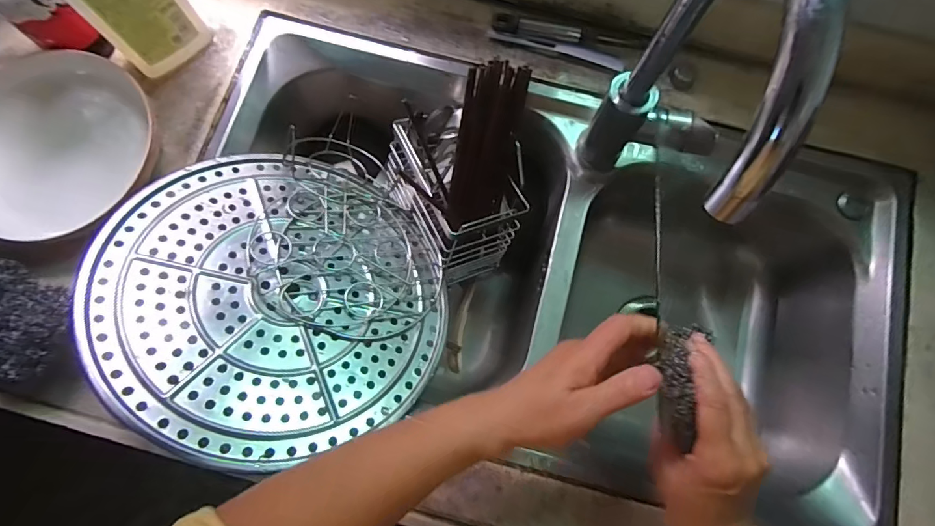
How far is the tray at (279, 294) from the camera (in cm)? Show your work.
Edges: (71, 313), (445, 313)
Real span: about 37.1 cm
Apparent span = 445 - 71 = 374 px
Focal length: about 460 px
Depth = focal length * real span / apparent span = 460 * 37.1 / 374 = 45.6 cm
